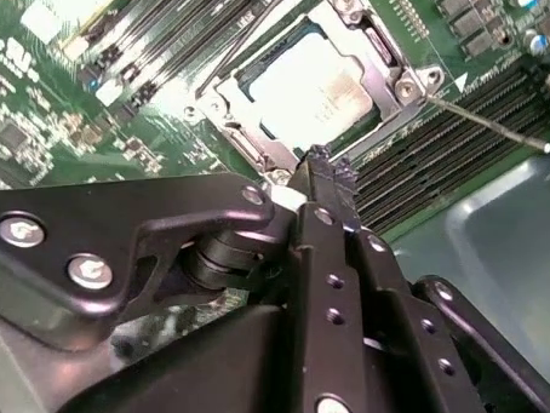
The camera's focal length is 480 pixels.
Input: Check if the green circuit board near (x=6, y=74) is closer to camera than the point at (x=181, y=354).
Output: no
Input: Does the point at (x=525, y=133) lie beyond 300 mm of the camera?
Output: no
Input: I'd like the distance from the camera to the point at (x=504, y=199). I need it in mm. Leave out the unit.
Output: 227
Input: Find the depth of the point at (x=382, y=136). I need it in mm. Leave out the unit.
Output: 222
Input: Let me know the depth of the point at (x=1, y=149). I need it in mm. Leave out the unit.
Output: 231
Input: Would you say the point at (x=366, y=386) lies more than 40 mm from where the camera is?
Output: yes
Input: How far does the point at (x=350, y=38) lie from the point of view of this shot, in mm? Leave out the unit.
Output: 196
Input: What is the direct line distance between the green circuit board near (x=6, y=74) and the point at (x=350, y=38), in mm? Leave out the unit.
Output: 150
